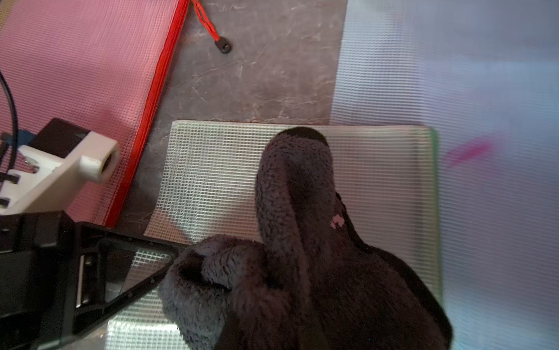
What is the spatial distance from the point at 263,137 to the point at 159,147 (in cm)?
10.6

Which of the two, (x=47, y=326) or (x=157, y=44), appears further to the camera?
(x=157, y=44)

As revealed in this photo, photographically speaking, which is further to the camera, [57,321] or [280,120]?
[280,120]

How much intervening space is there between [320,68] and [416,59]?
8.9 cm

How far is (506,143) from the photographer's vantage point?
179 millimetres

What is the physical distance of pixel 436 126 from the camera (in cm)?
18.6

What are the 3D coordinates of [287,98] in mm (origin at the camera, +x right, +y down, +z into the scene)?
(7, -70, 205)

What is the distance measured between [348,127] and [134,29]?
0.849ft

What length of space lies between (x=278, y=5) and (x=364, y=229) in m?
0.233

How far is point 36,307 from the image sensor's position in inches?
4.11

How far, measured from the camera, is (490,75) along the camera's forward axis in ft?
0.628

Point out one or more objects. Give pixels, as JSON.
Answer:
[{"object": "dark fluffy cloth", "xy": [294, 216]}]

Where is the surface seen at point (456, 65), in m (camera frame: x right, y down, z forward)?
(0.163, -0.094, 0.196)

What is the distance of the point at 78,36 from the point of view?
0.234 meters

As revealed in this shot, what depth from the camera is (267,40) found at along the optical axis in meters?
0.219

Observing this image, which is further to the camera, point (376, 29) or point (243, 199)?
point (376, 29)

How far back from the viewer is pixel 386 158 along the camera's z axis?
18.5cm

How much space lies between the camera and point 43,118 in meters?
0.216
